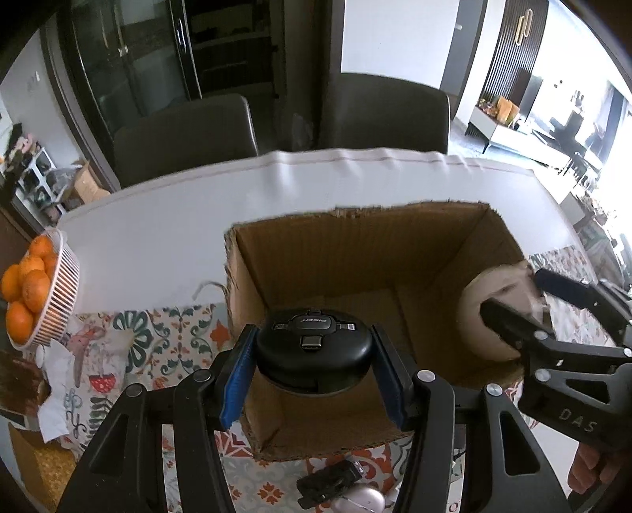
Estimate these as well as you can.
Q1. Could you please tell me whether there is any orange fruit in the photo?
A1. Yes, there is some orange fruit on the left.

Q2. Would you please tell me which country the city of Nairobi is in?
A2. Kenya

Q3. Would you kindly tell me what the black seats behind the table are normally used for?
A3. Sitting on

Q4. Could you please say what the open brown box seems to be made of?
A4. Corrugated cardboard

Q5. Compared with the spot at (313, 347), is point (277, 81) closer to the camera? Write 1 for yes and 0 for no.
A5. 0

